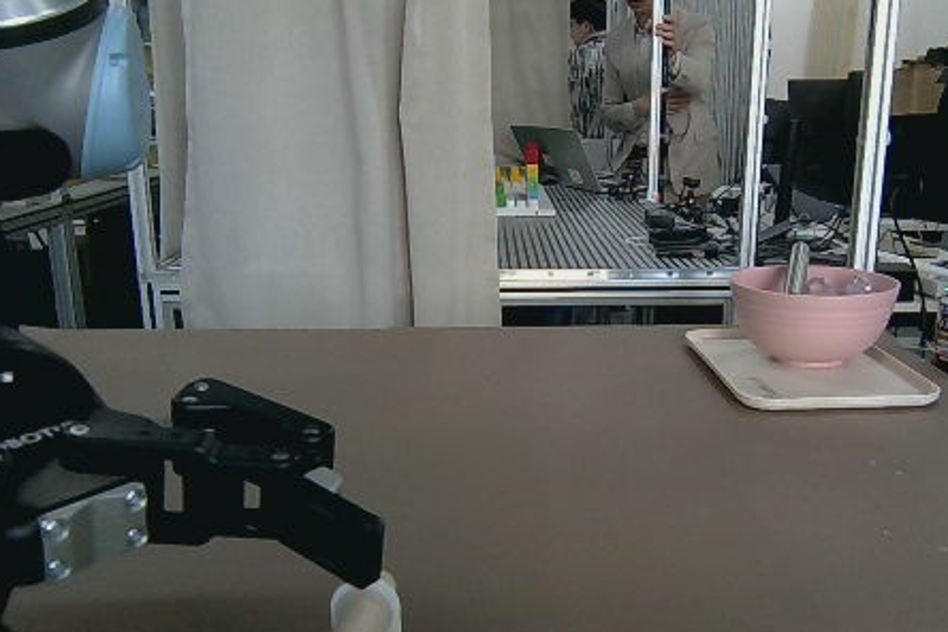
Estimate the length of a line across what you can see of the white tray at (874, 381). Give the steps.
True size ≈ 25.3 cm
Opposite edges: (708, 363), (939, 393)
Size in pixels = √((939 - 708)² + (393 - 363)²) = 233 px
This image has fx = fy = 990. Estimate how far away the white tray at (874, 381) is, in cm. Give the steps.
Depth = focal length × true size / size in pixels = 990 × 25.3 / 233 = 107.5 cm
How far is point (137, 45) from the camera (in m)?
0.697
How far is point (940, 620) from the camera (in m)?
0.618
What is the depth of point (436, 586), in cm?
65.6
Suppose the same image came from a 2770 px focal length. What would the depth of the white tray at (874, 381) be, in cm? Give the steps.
Depth = focal length × true size / size in pixels = 2770 × 25.3 / 233 = 300.8 cm
